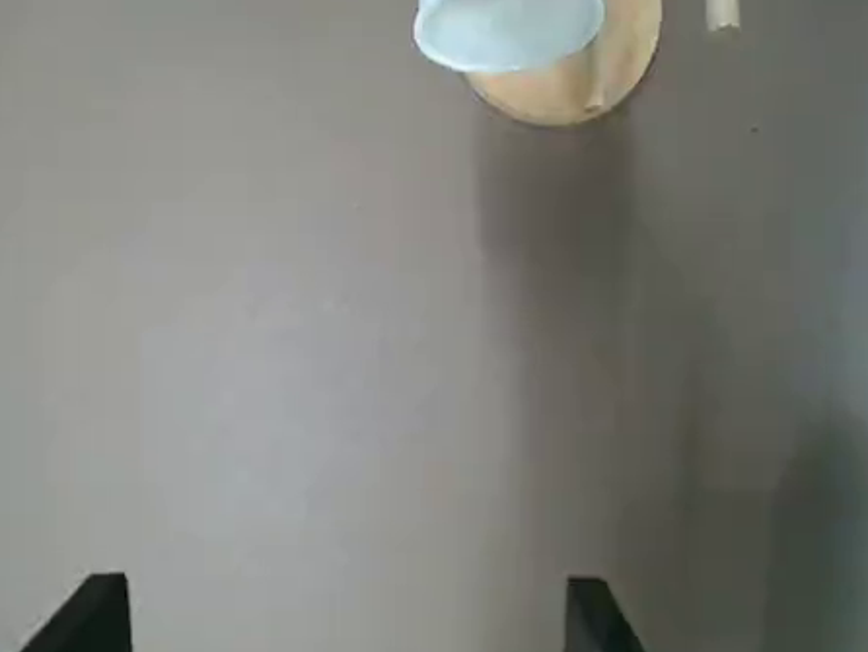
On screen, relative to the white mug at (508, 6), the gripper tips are lower.
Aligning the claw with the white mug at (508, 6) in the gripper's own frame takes 6.1 centimetres right and 18.7 centimetres up.
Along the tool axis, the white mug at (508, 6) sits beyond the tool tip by 23.8 centimetres.
